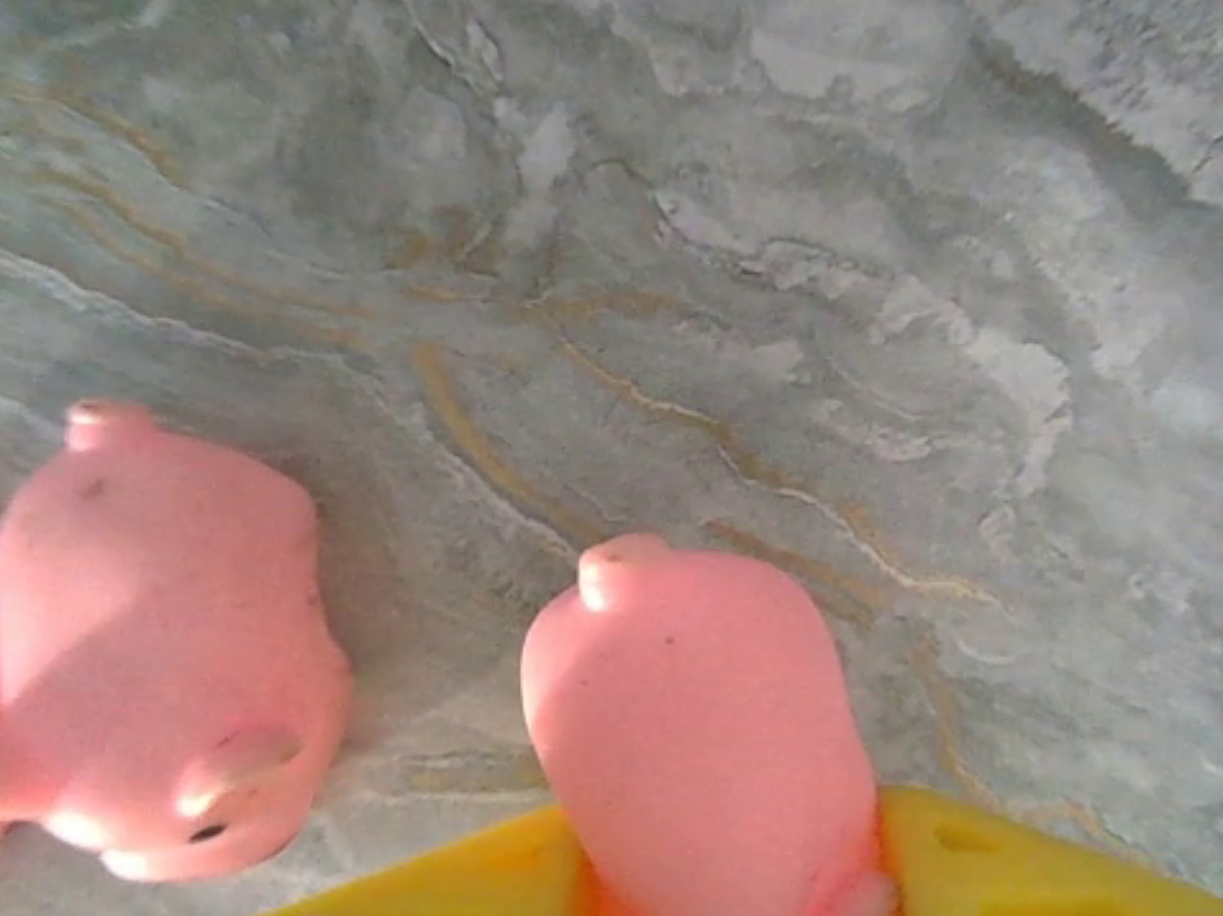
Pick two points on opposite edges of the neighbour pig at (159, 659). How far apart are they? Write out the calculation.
True span ≈ 4.0 cm
Edges: (88, 849), (236, 453)
Span in pixels = √((236 - 88)² + (849 - 453)²) = 423 px
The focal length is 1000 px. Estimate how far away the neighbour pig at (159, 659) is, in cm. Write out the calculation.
Depth = focal length · true span / span in pixels = 1000 · 4.0 / 423 = 9.5 cm
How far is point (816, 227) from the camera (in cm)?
11.5
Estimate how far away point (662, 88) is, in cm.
11.5
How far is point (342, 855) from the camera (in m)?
0.12
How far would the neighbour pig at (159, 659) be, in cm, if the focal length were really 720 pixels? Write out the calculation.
Depth = focal length · true span / span in pixels = 720 · 4.0 / 423 = 6.8 cm
